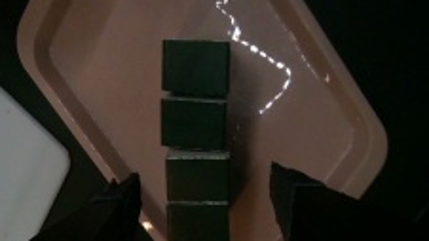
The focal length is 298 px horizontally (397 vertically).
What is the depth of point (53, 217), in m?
0.22
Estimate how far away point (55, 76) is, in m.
0.20
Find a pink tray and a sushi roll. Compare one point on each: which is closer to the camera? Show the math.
Pink tray: pixel (118, 21), depth ≈ 19.3 cm
Sushi roll: pixel (194, 143), depth ≈ 16.3 cm
Comparison: 16.3 < 19.3
Answer: sushi roll
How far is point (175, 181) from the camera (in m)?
0.17
